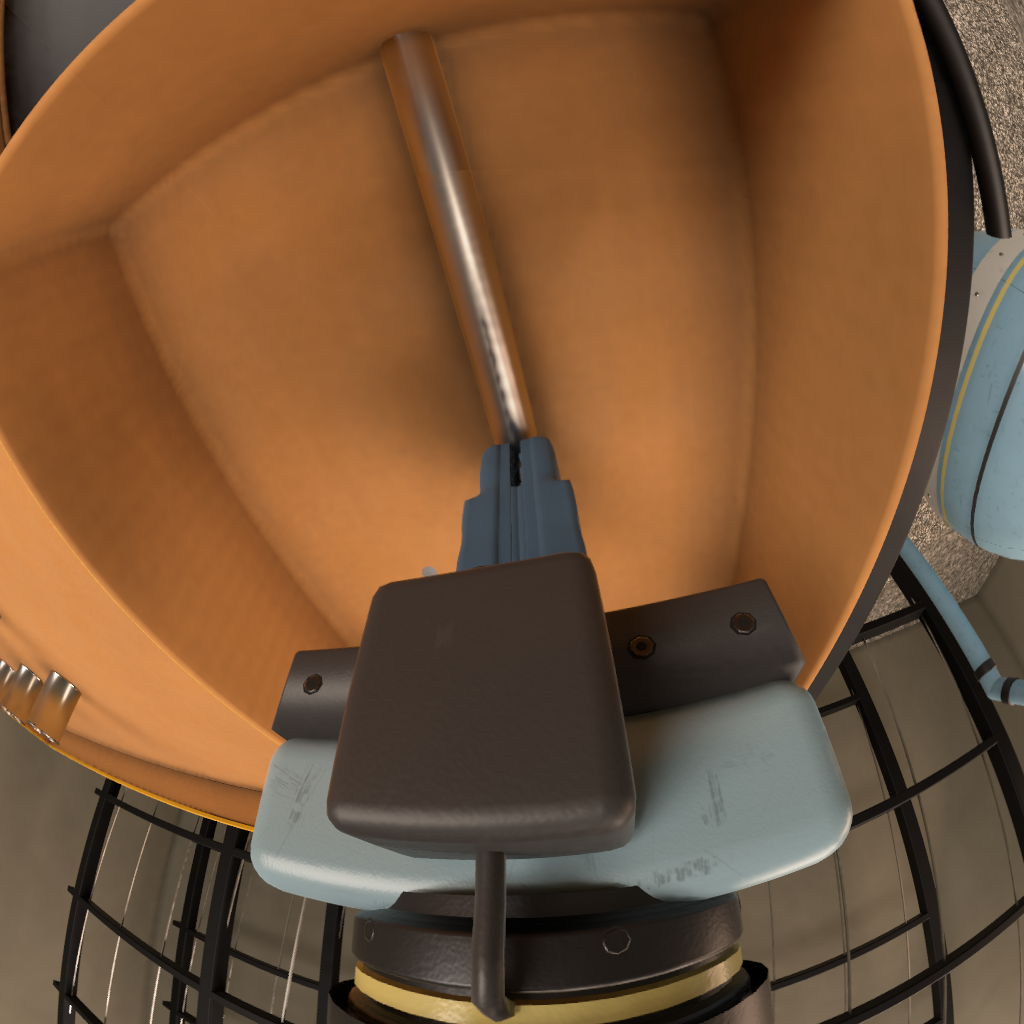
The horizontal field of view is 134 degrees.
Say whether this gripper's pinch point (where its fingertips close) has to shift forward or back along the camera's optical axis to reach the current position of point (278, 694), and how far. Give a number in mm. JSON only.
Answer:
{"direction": "forward", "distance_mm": 19}

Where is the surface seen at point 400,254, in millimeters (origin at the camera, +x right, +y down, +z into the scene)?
(-36, -84, 122)

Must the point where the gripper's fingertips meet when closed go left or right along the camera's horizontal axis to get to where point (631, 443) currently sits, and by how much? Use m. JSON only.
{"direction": "right", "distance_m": 0.043}

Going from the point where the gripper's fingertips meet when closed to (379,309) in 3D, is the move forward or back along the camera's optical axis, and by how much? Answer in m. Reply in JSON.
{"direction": "back", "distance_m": 0.024}

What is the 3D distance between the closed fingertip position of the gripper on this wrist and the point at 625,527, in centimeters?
6.4

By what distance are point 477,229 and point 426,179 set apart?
0.02 metres

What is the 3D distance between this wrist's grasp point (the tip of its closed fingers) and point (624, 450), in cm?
4.4

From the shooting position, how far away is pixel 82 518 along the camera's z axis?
0.09 m

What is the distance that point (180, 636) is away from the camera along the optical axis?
12.8 centimetres

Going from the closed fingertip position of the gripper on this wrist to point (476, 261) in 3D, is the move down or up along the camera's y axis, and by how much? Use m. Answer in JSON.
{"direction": "up", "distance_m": 0.059}

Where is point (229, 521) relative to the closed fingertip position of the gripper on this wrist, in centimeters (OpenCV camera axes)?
(-13.3, 1.8, 1.3)

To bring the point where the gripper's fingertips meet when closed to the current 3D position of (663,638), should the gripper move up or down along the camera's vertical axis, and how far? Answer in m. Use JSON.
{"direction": "down", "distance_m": 0.035}

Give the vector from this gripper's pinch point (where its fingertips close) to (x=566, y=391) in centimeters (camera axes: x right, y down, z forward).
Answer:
(1.6, -3.0, -0.3)

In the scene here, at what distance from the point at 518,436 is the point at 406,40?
136 millimetres

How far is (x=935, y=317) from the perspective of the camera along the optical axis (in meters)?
0.05

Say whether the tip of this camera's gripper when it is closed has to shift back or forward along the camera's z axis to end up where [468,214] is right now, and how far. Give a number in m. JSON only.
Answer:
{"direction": "back", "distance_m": 0.054}

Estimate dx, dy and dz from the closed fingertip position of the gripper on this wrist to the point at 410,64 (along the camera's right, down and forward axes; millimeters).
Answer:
(-32, -108, -86)

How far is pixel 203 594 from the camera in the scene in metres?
0.15

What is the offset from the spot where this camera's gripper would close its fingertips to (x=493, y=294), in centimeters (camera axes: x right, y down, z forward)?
(-1.0, -5.1, -3.8)
